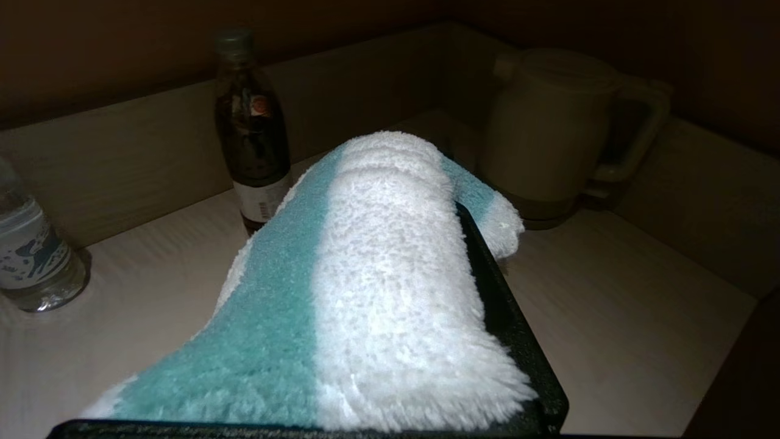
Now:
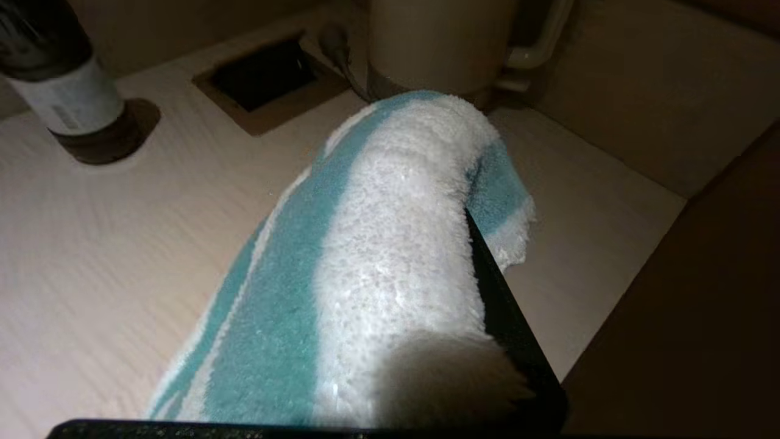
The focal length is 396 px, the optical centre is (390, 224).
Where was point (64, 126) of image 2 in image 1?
[260, 215]
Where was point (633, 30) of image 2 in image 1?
[703, 161]
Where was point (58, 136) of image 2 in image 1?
[249, 222]
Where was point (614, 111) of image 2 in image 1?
[686, 220]
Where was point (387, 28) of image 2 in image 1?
[504, 151]
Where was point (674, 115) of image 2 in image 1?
[742, 227]
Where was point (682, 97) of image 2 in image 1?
[749, 214]
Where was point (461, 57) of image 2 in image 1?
[562, 175]
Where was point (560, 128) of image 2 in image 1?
[636, 228]
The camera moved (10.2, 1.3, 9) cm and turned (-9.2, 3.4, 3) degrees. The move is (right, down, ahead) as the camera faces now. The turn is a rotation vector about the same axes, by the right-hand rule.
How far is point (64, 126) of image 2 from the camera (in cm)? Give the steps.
Match in image 1: (260, 215)
Lens distortion: small
Without the rotation = (260, 215) rotated by (9.2, -3.4, -3) degrees = (229, 157)
Parallax in x = 229 − 64 = 165 px
Pixels from centre = 229 − 390 = -161 px
Depth = (focal length × move right − pixels from centre × move ahead) ÷ parallax = (396 × 10.2 − (-161) × 9) ÷ 165 = (4039.2 − (-1449)) ÷ 165 = 5488.2 ÷ 165 = 33.3 cm
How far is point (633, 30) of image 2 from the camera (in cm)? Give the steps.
Match in image 1: (703, 161)
Lens distortion: small
Without the rotation = (703, 161) rotated by (9.2, -3.4, -3) degrees = (673, 82)
Parallax in y = 82 − 30 = 52 px
Pixels from centre = 82 − 224 = -142 px
Depth = (focal length × move down − pixels from centre × move ahead) ÷ parallax = (396 × 1.3 − (-142) × 9) ÷ 52 = (514.8 − (-1278)) ÷ 52 = 1792.8 ÷ 52 = 34.5 cm
